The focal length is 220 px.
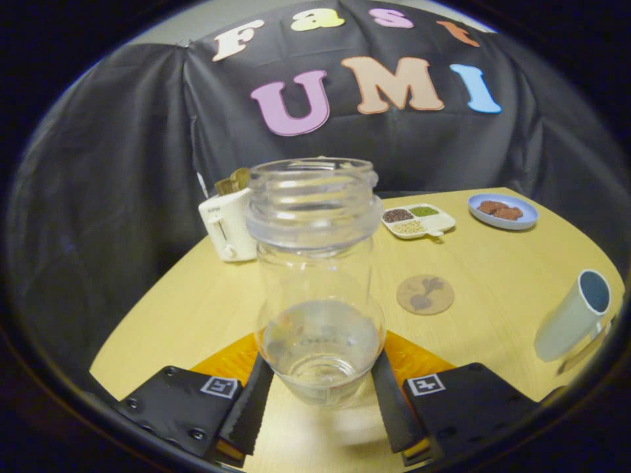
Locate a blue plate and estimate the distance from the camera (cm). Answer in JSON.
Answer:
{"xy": [503, 212], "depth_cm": 37.9}

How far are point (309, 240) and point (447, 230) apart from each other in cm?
41.4

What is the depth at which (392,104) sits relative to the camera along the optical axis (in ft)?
1.815

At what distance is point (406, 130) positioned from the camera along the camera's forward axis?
0.591 meters

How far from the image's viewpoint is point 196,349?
0.236 m

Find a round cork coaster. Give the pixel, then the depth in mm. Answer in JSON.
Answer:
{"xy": [425, 293], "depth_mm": 255}

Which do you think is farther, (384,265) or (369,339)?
(384,265)

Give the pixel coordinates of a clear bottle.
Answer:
[317, 275]

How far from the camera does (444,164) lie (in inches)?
24.46

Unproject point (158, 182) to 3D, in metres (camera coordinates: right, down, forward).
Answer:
(-0.586, -0.234, 0.623)

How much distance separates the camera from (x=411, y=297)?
0.256 meters

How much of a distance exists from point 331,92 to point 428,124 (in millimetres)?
349

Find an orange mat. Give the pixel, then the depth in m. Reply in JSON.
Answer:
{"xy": [420, 359], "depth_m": 0.086}

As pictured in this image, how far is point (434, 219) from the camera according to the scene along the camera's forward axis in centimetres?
41.4

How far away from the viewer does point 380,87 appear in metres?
0.527

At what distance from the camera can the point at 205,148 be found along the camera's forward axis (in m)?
0.709

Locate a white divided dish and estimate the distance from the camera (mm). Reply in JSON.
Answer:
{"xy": [418, 219], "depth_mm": 421}

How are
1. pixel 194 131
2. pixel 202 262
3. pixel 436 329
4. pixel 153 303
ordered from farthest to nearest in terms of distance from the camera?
pixel 194 131, pixel 202 262, pixel 153 303, pixel 436 329

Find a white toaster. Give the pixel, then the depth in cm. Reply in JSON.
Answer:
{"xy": [227, 226], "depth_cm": 39.1}

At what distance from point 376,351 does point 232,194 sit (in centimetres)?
38.6

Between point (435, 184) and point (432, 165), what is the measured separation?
0.080 metres

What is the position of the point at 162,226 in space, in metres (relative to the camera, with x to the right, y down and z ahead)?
(-0.568, -0.050, 0.653)

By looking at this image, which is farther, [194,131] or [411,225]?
[194,131]
